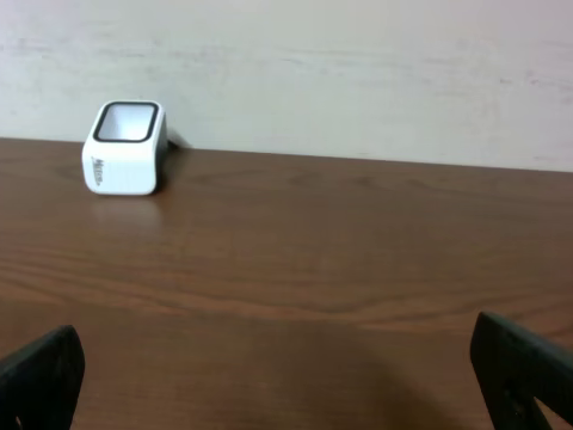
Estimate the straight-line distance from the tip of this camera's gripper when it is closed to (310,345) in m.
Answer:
0.216

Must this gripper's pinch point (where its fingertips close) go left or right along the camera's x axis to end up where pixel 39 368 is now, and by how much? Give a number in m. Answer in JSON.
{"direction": "left", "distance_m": 0.045}

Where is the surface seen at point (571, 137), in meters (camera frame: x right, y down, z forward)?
(0.417, -0.113, 0.584)

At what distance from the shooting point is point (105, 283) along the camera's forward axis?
0.343m

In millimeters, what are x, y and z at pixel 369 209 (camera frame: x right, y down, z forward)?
(101, -7, 481)

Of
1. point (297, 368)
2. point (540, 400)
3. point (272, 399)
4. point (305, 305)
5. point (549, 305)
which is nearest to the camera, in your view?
point (540, 400)

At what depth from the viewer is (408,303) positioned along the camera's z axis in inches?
13.59

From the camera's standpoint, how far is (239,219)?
445mm

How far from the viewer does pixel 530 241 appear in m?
0.443

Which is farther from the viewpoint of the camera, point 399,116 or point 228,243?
point 399,116

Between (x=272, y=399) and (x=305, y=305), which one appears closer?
(x=272, y=399)

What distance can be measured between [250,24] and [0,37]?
368 mm

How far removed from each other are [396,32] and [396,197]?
8.66 inches

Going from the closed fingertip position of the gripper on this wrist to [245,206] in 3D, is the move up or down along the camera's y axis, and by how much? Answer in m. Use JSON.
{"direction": "up", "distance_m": 0.045}

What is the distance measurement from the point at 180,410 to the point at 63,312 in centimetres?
14.0

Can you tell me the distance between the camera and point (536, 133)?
0.582m

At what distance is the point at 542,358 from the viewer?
7.4 cm

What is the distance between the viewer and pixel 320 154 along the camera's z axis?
612 millimetres

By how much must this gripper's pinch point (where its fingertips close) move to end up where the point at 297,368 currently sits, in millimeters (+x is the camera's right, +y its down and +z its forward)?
(13, 76, 186)

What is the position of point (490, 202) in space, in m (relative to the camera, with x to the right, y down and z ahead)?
(0.264, -0.016, 0.515)

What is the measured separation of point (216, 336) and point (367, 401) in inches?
4.70

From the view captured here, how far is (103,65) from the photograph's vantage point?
1.818ft

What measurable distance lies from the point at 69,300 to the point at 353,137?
44.1 cm

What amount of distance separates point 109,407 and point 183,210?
0.246 m

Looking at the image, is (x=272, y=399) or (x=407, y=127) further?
(x=407, y=127)

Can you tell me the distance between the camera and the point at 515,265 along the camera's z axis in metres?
0.402

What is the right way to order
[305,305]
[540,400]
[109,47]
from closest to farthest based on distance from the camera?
[540,400] < [305,305] < [109,47]
